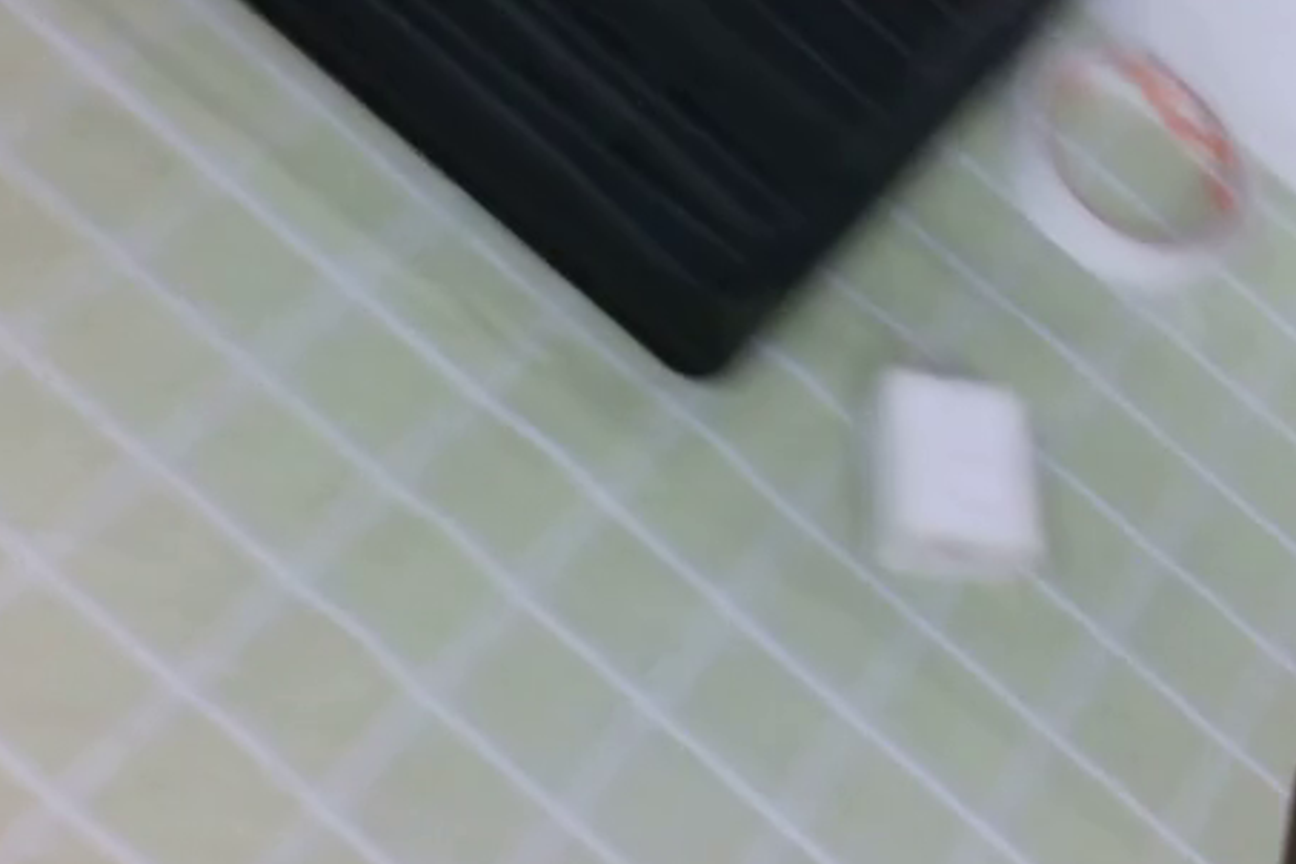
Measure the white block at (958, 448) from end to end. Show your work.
True size ~ 6.0 cm
Edge pixels: (958, 379), (958, 576)
Size in the image = 576 - 379 = 197 px
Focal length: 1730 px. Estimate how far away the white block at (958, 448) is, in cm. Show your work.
Depth = focal length * true size / size in the image = 1730 * 6.0 / 197 = 52.7 cm
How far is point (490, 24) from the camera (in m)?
0.520
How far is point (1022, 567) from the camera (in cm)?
53.7
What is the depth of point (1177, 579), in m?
0.559
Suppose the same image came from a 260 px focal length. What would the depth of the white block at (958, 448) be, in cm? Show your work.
Depth = focal length * true size / size in the image = 260 * 6.0 / 197 = 7.9 cm
